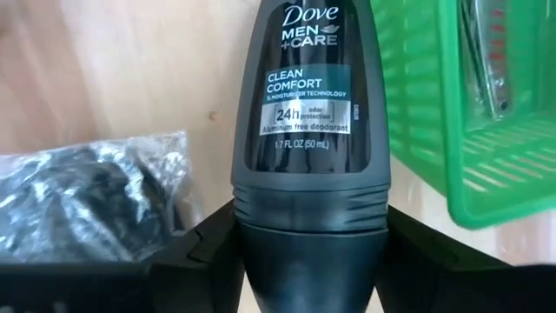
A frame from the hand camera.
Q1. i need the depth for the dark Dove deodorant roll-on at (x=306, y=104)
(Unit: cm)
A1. 7.2

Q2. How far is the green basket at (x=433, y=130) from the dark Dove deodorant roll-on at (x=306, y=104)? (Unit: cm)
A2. 3.9

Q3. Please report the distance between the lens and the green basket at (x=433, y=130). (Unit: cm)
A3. 8.0

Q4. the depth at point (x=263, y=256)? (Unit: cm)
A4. 7.6

